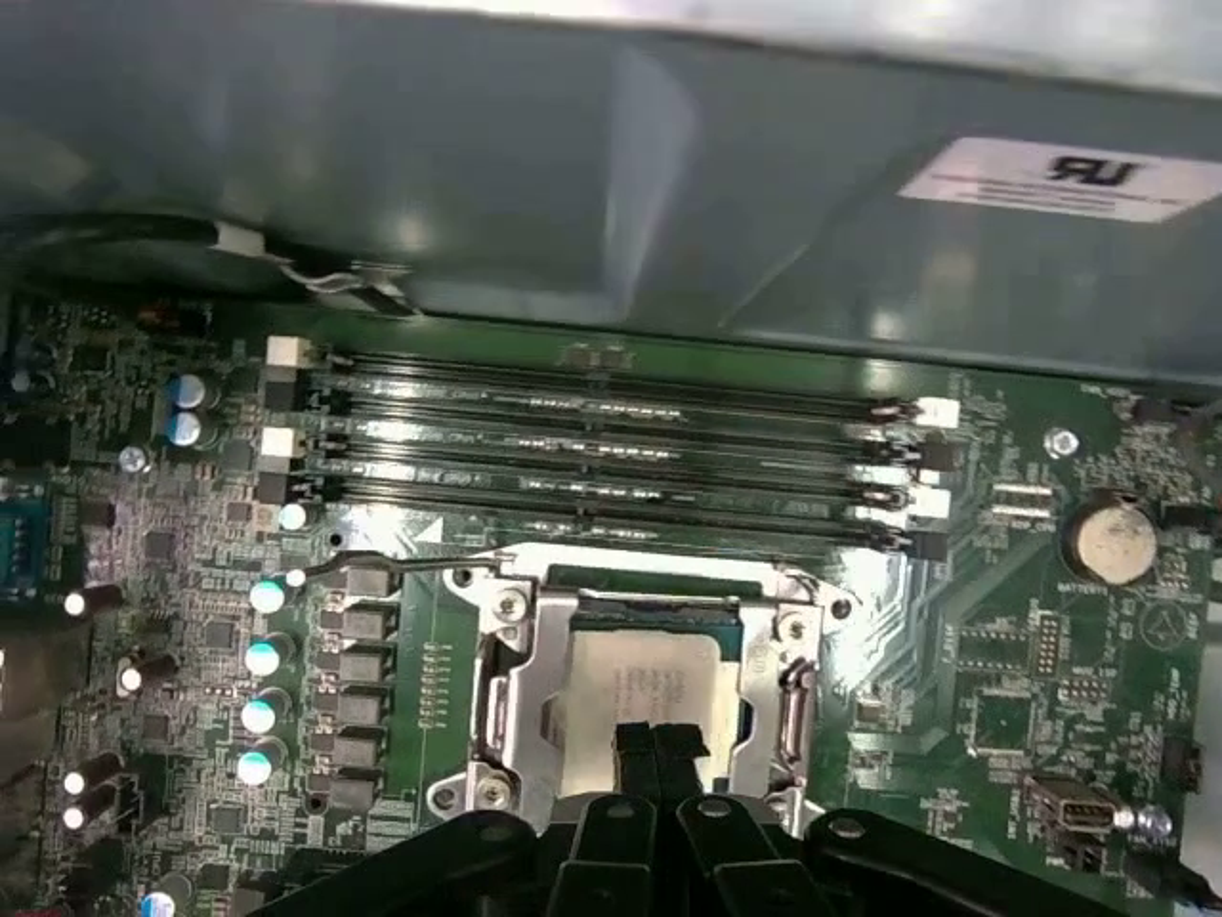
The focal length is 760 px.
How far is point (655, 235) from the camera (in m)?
0.11
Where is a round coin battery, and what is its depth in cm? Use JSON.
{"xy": [1112, 541], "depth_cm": 18.5}
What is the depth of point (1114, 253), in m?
0.10
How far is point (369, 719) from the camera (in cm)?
18.0
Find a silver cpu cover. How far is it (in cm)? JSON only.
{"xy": [783, 694], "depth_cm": 18.5}
